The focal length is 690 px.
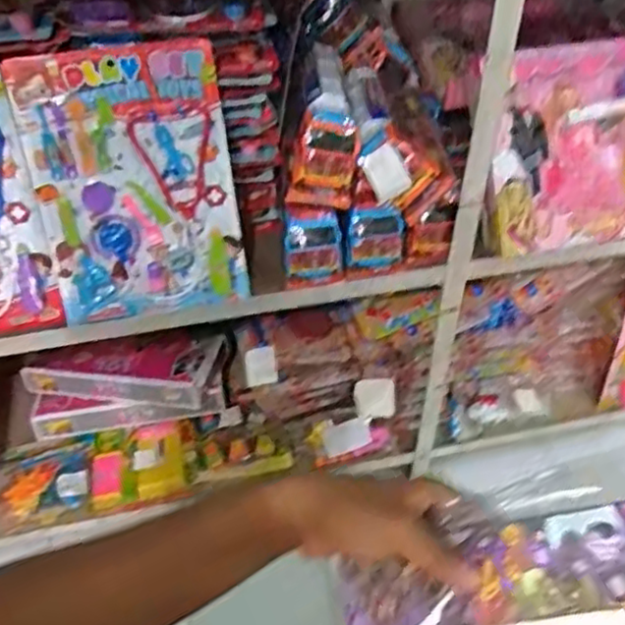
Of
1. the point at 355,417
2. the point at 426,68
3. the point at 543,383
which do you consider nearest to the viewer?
the point at 426,68

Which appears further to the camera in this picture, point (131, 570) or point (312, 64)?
point (312, 64)

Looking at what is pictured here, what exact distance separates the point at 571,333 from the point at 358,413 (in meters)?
0.527

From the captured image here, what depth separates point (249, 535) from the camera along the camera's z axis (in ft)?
1.471

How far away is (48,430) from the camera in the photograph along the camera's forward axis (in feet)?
5.137

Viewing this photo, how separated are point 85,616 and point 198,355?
1.123 meters

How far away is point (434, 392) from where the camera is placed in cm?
139.7

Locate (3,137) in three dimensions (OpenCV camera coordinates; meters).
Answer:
(-0.437, -0.249, 0.973)

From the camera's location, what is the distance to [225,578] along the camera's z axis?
17.66 inches

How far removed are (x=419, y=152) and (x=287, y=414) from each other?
27.53 inches

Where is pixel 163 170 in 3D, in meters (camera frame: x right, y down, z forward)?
(-0.221, -0.211, 1.016)

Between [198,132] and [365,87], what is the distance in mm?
295

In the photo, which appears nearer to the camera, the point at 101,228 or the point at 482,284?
the point at 101,228

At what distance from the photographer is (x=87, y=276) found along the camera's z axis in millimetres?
1064

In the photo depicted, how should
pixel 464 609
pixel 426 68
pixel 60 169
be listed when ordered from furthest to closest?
1. pixel 426 68
2. pixel 60 169
3. pixel 464 609

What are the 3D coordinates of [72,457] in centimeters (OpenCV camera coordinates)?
(-52.0, 31.3, 151.7)

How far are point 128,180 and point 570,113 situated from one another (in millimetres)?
752

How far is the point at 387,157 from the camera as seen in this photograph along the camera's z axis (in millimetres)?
1018

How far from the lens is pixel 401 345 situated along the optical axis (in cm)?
136.4

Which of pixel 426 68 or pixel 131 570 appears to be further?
pixel 426 68

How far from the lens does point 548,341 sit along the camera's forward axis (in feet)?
5.135

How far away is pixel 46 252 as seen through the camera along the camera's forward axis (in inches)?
41.50

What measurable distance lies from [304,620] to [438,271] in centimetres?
73.0
